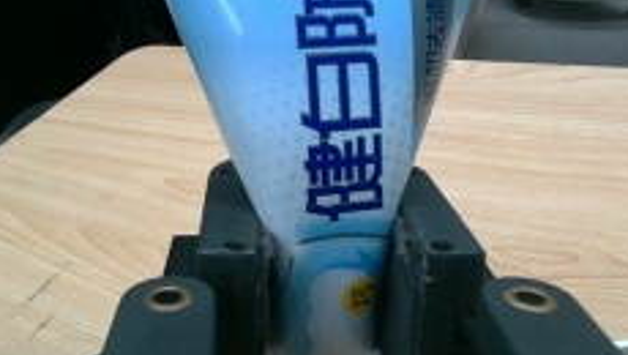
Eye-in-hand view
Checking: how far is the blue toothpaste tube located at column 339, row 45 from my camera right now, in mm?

77 millimetres

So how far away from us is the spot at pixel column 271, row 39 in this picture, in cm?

7.6 centimetres

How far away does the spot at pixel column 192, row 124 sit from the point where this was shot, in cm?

41.8 centimetres

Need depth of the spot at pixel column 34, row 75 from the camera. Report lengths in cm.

148.5 centimetres

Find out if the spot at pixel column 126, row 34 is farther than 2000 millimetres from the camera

no

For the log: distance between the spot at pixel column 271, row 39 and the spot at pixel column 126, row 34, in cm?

149.2 centimetres

